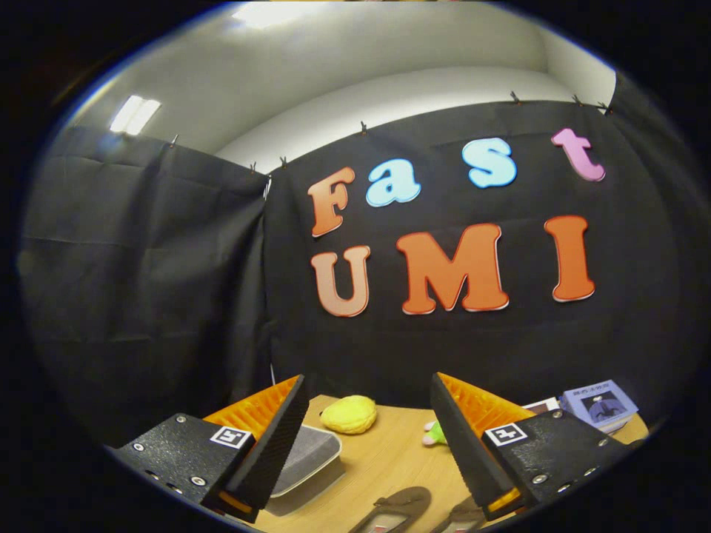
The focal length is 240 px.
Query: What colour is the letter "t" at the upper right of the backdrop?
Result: The letter "t" is pink.
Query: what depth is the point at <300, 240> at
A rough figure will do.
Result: Depth: 1.21 m.
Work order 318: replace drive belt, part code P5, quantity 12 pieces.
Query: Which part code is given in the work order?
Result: P5
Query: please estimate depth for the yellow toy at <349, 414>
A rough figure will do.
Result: 0.55 m from the camera.
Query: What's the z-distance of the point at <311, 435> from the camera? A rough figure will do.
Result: About 0.36 m from the camera.
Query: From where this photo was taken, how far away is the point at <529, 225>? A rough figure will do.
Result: About 0.64 m from the camera.
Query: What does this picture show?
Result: A fisheye view past two black and orange gripper fingers shows a wooden table with several objects on it, in front of a black curtain with colourful letters.
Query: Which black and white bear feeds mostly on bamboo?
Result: The giant panda
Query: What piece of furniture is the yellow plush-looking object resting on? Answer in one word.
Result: Table
